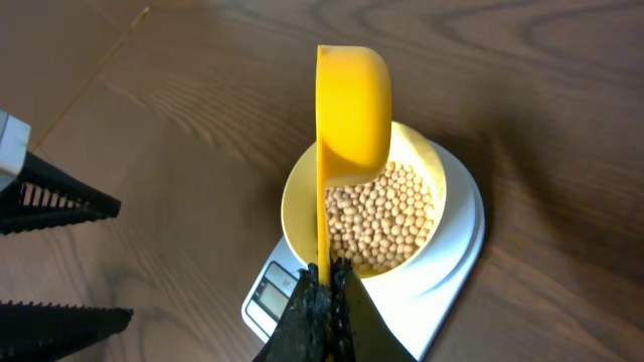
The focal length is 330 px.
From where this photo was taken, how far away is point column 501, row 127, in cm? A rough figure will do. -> 29 centimeters
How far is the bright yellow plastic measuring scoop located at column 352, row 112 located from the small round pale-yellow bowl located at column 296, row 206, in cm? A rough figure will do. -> 14 centimeters
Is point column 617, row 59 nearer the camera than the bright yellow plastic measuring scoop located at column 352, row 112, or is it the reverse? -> the bright yellow plastic measuring scoop located at column 352, row 112
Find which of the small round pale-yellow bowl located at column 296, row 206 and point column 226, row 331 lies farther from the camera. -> point column 226, row 331
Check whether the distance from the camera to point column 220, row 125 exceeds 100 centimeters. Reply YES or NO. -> NO
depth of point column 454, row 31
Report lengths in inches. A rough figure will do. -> 14 inches
